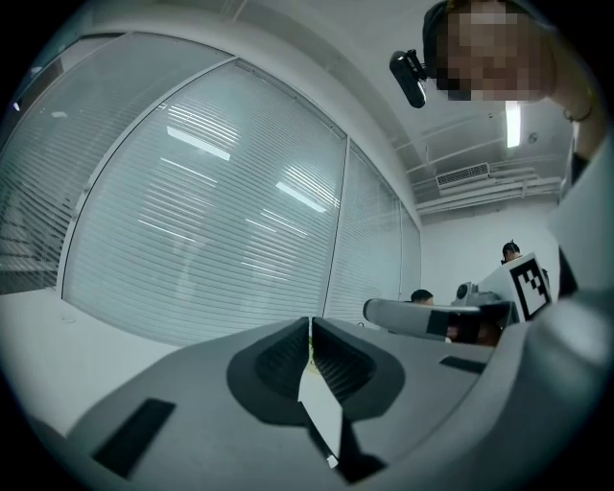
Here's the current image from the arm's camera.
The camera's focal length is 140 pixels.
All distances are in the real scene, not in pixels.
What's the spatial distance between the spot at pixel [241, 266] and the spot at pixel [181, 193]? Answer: 33.2 centimetres
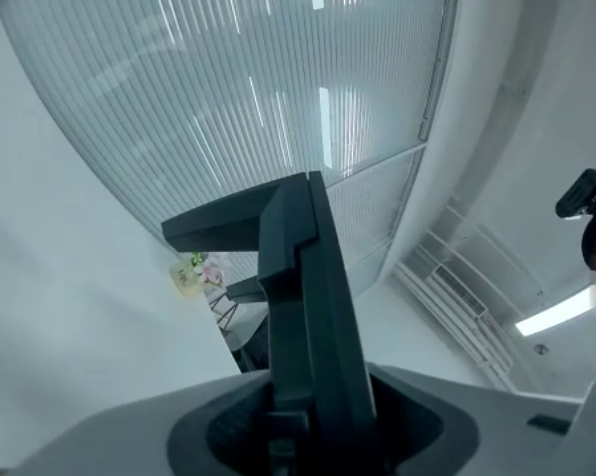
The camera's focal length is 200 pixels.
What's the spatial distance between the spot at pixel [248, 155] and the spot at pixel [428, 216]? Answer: 228.2 centimetres
